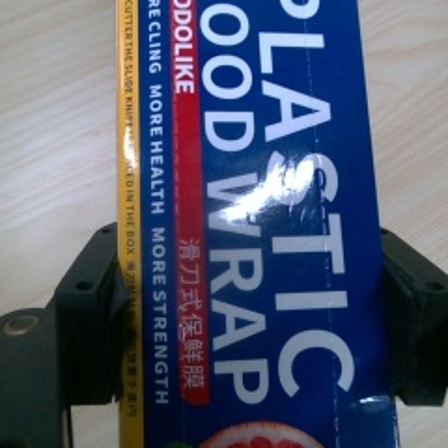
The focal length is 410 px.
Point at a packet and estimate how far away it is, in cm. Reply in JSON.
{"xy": [256, 368], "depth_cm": 8.0}
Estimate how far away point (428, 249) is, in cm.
24.8
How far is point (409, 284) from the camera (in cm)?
7.7
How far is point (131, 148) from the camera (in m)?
0.087
